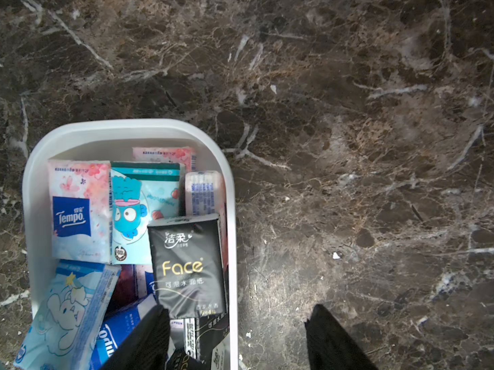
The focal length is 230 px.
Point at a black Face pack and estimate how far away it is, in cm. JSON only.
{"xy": [185, 238], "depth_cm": 14.9}
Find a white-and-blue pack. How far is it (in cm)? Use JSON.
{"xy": [55, 351], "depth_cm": 15.7}
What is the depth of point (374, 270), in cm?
21.3
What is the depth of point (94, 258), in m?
0.18
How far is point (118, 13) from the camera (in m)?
0.22
